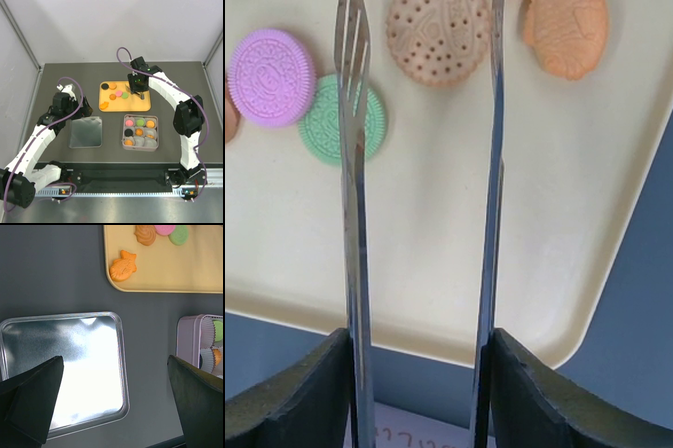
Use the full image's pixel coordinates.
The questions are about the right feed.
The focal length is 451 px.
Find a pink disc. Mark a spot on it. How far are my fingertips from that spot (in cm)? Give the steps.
Where the fingertips would meet: pixel (419, 337), depth: about 14.9 cm
Pink disc: pixel (271, 75), depth: about 21.1 cm
Forward = object depth - fingertip depth = 21.1 - 14.9 = 6.2 cm
Right of the fingertips: about -7.2 cm
Down from the fingertips: about -11.5 cm
Distance = sqrt(forward^2 + right^2 + down^2) = sqrt(6.2^2 + (-7.2)^2 + (-11.5)^2) = 14.9 cm
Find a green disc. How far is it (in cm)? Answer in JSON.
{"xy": [326, 135], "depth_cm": 22.3}
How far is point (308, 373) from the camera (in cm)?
10.2
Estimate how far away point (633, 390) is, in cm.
27.5
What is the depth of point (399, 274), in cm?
25.5
